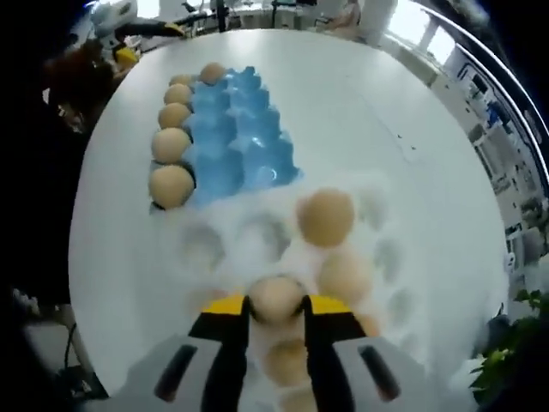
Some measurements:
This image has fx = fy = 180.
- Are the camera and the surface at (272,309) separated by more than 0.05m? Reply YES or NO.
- YES
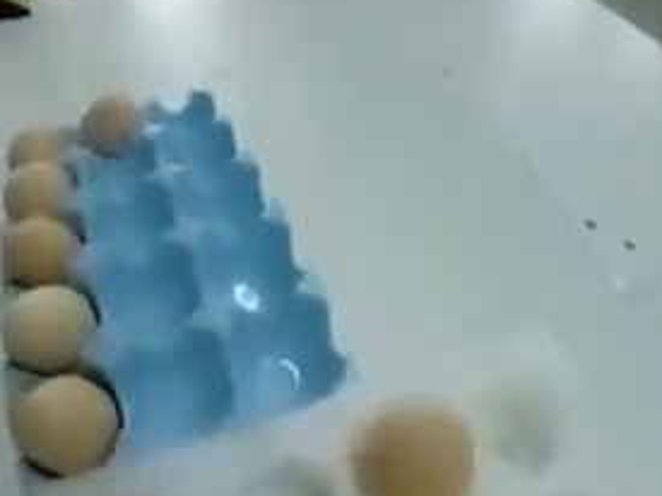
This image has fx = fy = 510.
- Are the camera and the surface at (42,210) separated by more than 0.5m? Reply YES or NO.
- NO
